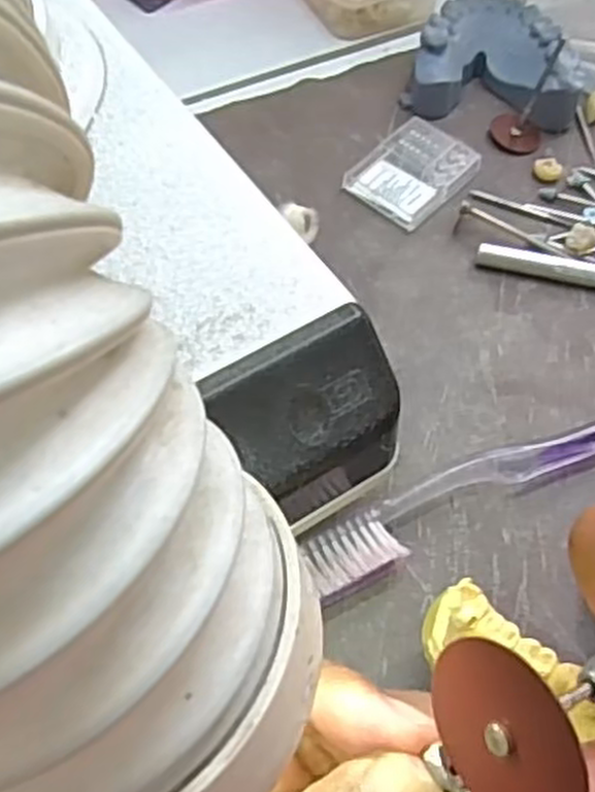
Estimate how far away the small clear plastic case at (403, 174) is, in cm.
31.3
